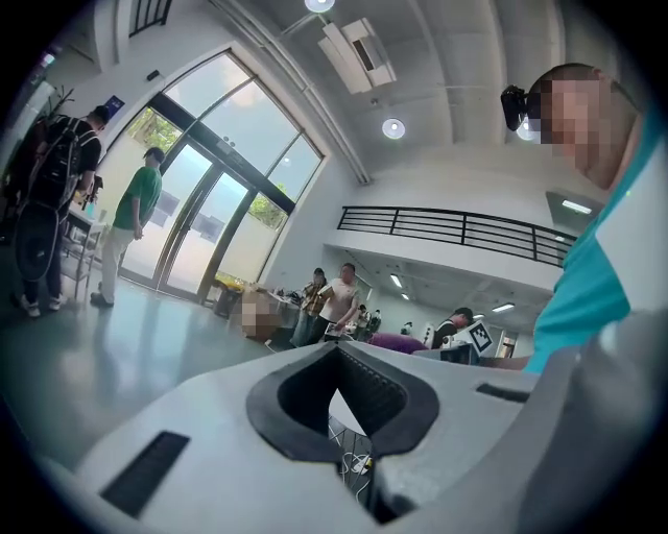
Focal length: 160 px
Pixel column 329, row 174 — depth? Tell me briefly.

Pixel column 329, row 174 is at a depth of 3.68 meters.

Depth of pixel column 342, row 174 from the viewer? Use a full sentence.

The distance from the camera to pixel column 342, row 174 is 4.02 meters.

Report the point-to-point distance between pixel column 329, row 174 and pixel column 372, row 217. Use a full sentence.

Measured in 3D, the distance from pixel column 329, row 174 to pixel column 372, row 217 is 1.54 meters.

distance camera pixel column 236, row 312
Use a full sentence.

Pixel column 236, row 312 has a depth from the camera of 2.46 meters.

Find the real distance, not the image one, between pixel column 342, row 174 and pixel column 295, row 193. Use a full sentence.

The 3D distance between pixel column 342, row 174 and pixel column 295, row 193 comes to 1.53 meters.

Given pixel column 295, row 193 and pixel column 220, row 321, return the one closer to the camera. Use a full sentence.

Of pixel column 295, row 193 and pixel column 220, row 321, nearest the camera position is pixel column 220, row 321.

